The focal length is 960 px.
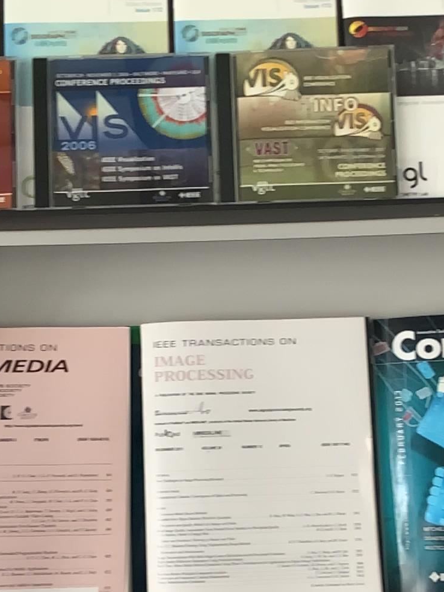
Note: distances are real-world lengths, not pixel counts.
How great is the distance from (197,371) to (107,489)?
0.43 ft

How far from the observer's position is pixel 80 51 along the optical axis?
0.78 meters

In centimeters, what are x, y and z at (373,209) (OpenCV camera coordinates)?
(12, -7, 77)

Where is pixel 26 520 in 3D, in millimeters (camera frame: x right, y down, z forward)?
(-172, 197, 837)

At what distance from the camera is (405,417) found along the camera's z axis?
0.87 m

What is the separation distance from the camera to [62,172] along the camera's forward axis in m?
0.76

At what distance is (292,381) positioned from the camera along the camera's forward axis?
0.86m

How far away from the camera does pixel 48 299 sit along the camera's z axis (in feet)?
2.97

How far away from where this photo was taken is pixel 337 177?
2.50ft

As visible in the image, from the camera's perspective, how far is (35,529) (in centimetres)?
84

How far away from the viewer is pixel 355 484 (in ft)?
2.77

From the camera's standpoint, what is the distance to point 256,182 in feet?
2.49

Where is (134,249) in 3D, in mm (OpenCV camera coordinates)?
(-83, -43, 917)
